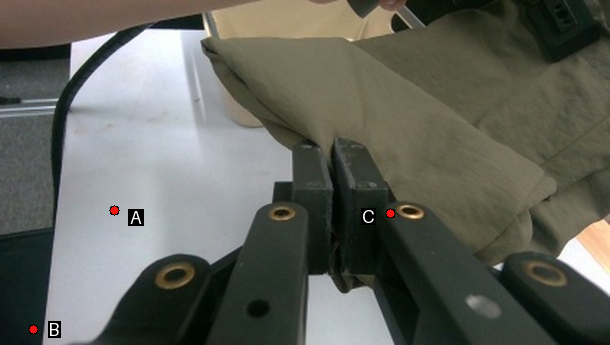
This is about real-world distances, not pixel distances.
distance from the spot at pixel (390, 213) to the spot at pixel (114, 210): 27 cm
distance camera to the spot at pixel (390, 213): 7 cm
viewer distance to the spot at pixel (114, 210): 27 cm
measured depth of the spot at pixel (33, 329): 31 cm
